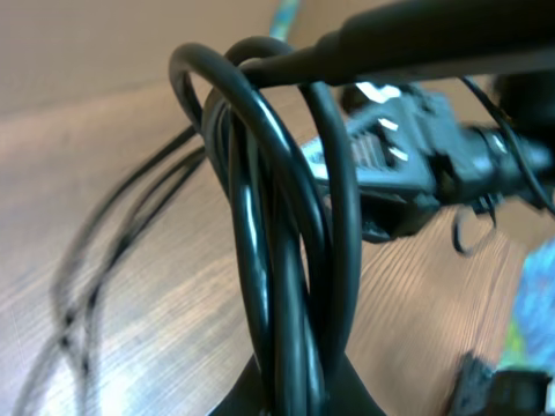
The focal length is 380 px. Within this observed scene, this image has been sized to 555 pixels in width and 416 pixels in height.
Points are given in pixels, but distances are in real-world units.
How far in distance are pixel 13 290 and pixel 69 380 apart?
0.121m

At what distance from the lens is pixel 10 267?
0.442 meters

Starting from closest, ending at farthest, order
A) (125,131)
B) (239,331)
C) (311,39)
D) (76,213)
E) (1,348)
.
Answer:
1. (1,348)
2. (239,331)
3. (76,213)
4. (125,131)
5. (311,39)

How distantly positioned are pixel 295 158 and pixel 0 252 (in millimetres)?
494

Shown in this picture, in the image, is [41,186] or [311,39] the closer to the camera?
[41,186]

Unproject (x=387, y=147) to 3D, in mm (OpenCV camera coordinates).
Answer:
(63, -35, 211)

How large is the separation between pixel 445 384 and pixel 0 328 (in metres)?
0.553

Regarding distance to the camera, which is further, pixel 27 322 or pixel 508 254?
pixel 508 254

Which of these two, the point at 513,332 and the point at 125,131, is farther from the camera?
the point at 513,332

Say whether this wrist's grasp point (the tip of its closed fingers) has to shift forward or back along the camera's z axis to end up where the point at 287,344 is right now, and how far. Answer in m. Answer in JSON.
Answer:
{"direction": "back", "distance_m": 0.026}

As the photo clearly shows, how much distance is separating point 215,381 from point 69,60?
1.688ft

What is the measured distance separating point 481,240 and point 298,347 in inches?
33.21

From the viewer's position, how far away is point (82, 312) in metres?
0.434

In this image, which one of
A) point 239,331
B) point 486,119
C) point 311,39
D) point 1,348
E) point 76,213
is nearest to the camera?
point 1,348

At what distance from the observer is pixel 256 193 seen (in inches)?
3.27

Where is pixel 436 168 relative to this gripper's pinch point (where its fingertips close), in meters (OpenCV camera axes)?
(0.085, -0.057, 0.115)

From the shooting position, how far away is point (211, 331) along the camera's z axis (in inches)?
18.38

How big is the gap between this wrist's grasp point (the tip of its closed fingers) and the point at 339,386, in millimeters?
34

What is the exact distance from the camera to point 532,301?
0.878m

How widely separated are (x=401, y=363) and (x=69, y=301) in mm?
434

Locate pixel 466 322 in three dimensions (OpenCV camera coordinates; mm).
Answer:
(323, 197, 615)

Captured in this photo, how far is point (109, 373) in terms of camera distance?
403 millimetres

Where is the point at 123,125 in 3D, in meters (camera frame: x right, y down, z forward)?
(-0.256, -0.138, 0.649)

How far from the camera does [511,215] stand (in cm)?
81.7

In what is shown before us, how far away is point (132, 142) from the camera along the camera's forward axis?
2.066 feet

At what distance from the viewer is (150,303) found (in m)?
0.465

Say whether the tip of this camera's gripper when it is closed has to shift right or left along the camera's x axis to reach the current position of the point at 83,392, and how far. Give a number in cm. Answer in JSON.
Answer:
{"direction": "left", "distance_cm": 19.8}
